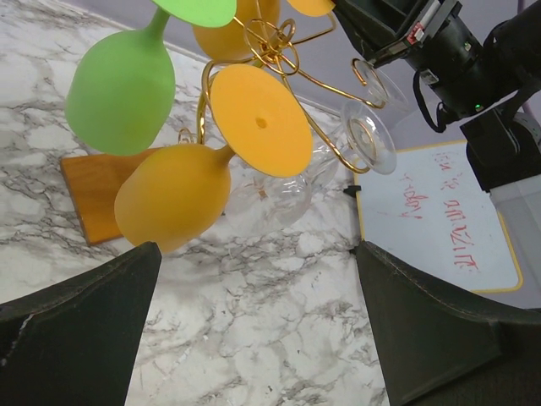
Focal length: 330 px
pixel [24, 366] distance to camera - 3 inches
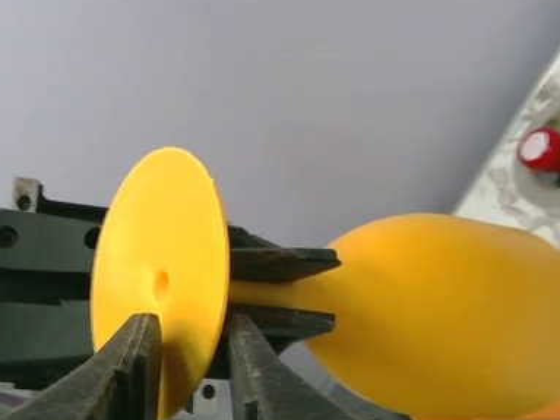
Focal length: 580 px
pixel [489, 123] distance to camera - 27 inches
